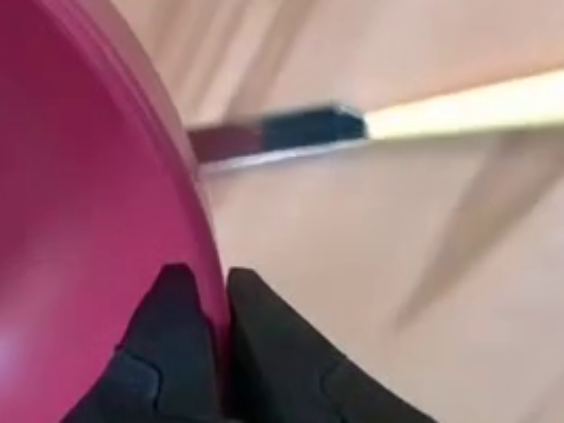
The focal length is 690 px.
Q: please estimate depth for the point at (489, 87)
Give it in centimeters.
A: 25.0 centimeters.
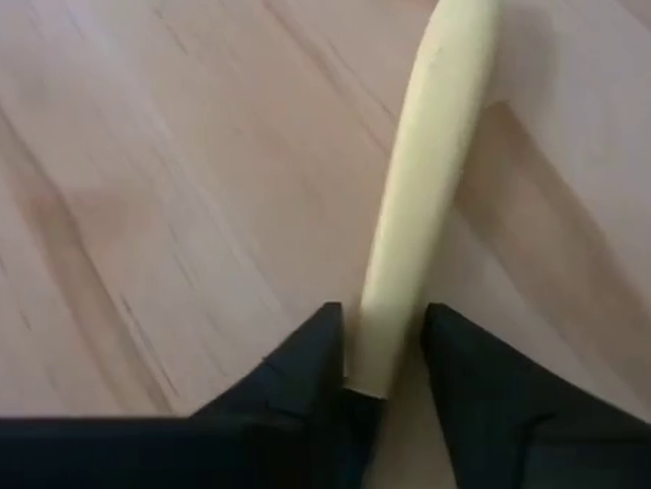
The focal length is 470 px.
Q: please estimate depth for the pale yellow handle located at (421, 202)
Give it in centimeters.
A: 10.8 centimeters.
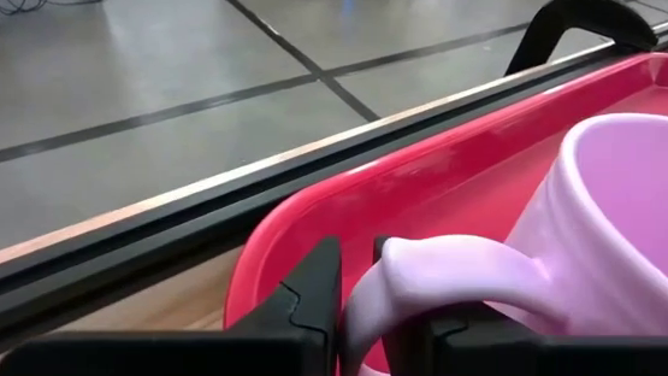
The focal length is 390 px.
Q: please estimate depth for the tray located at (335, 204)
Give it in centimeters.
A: 16.8 centimeters.
